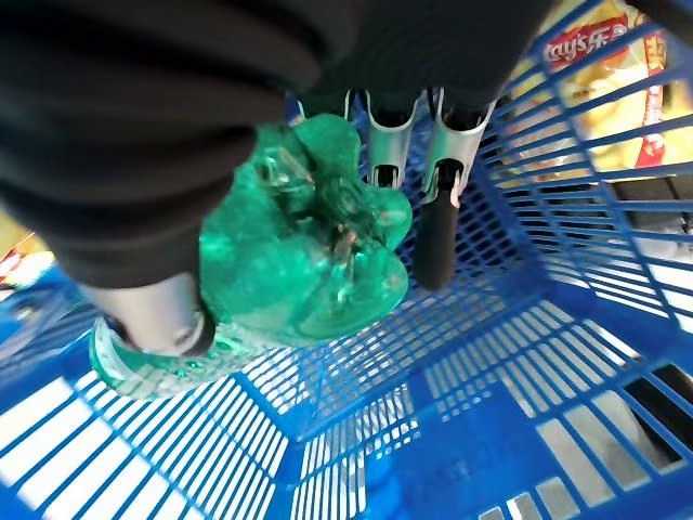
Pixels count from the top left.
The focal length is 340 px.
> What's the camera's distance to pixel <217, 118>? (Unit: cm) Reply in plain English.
From the viewpoint of this photo, pixel <217, 118> is 5.0 centimetres away.
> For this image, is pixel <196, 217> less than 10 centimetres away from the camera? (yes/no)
yes
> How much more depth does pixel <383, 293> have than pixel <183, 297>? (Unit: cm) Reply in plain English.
The depth gap between pixel <183, 297> and the farther pixel <383, 293> is 2.4 centimetres.
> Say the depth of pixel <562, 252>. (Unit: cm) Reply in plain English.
The camera sees pixel <562, 252> at a depth of 29.5 centimetres.
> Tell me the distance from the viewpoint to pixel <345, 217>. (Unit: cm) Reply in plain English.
The depth of pixel <345, 217> is 10.0 centimetres.
